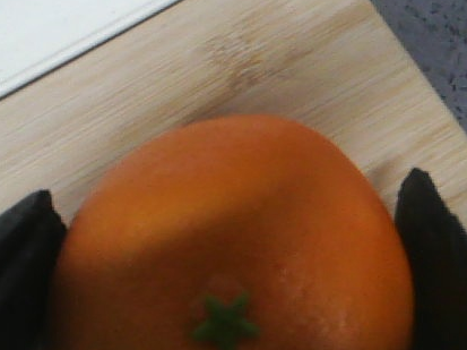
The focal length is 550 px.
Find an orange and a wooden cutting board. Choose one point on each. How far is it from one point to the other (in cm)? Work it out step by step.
Orange: pixel (233, 274), depth ≈ 8.8 cm
Wooden cutting board: pixel (285, 39), depth ≈ 16.4 cm
Offset in the image plane ≈ 5.0 cm
Depth offset = 16.4 - 8.8 = 7.6 cm
Total distance = sqrt(offset in the image plane^2 + depth offset^2) = sqrt(5.0^2 + 7.6^2) = 9.1 cm
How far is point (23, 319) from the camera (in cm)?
9.1
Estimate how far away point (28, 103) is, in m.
0.164
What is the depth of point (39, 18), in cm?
18.3
